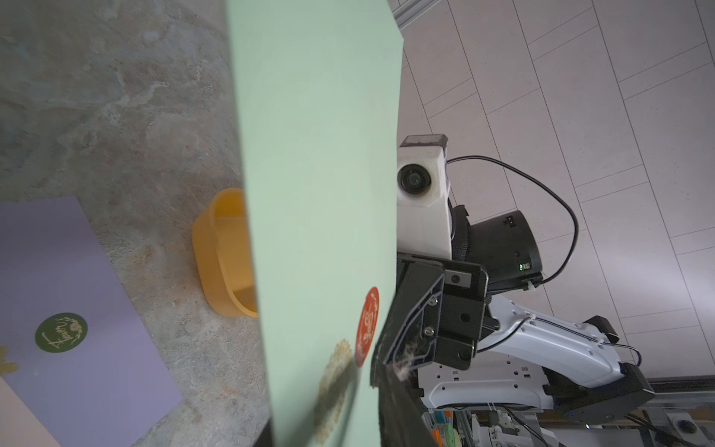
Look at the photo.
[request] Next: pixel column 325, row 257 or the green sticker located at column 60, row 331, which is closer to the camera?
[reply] pixel column 325, row 257
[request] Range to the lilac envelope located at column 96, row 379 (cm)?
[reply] 21.6 centimeters
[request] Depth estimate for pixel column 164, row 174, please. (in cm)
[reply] 31.6 centimeters
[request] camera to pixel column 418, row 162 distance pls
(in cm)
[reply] 16.4 centimeters
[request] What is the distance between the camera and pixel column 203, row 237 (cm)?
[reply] 30.0 centimeters
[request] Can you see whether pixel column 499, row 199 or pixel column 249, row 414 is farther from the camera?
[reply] pixel column 499, row 199
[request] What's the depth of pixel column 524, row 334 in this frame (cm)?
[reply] 30.6 centimeters
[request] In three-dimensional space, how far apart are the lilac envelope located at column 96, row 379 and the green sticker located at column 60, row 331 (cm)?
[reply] 4.8 centimeters
